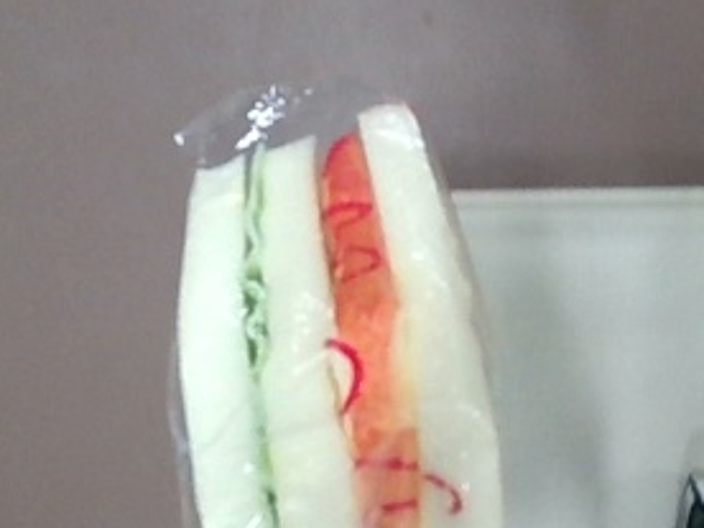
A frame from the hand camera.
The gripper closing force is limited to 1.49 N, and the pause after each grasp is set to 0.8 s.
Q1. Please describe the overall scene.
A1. A sandwich in clear plastic wrapping occupies the centre of the view, with white bread, a green leafy layer and an orange-red filling visible. Red printed markings appear on the wrapping. Behind it are a plain greyish-brown surface and a pale, flat-sided object, with part of a dark object at the lower right edge.

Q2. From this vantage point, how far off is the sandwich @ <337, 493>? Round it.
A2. 0.15 meters.

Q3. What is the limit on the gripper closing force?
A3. The gripper closing force is limited to 1.49 N.

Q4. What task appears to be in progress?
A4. Handling a packaged food item.

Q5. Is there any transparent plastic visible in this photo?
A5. Yes, there is.

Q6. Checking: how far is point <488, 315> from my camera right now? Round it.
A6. 0.39 meters.

